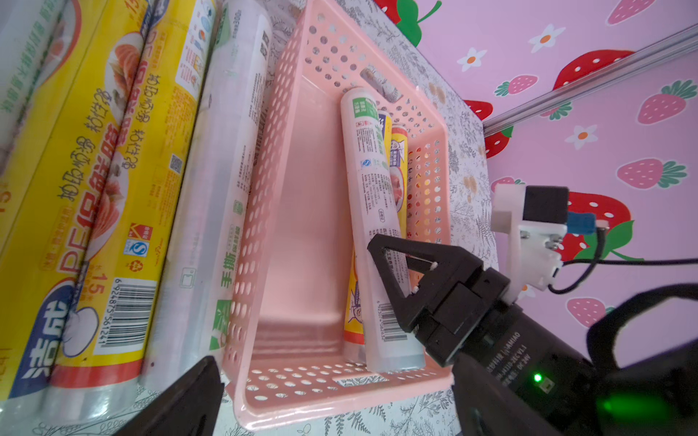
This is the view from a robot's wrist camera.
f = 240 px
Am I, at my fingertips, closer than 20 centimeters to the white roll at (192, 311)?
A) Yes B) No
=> A
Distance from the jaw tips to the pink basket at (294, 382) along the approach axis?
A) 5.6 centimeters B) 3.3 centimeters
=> A
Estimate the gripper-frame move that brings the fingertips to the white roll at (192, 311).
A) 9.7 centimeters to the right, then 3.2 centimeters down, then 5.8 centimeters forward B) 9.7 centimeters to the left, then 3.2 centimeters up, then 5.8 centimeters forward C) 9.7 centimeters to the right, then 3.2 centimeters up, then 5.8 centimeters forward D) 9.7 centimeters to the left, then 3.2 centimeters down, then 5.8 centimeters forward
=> D
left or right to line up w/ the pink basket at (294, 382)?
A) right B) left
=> B
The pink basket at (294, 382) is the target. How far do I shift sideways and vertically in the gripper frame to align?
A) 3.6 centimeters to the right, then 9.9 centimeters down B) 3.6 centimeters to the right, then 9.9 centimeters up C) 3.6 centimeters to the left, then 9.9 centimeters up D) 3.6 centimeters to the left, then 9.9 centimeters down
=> D
